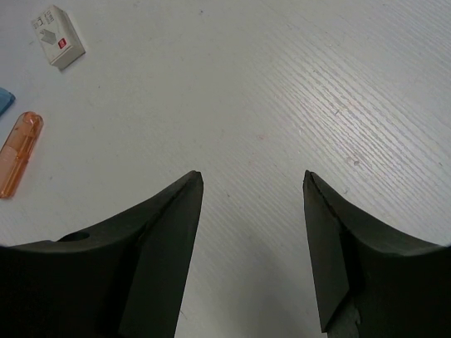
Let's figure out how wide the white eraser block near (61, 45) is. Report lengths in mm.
34 mm.
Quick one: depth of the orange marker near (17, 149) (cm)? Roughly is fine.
30 cm.
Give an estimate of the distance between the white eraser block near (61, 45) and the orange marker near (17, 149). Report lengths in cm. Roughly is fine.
11 cm.
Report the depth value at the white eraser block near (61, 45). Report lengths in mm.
303 mm.
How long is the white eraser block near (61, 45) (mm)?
57 mm.
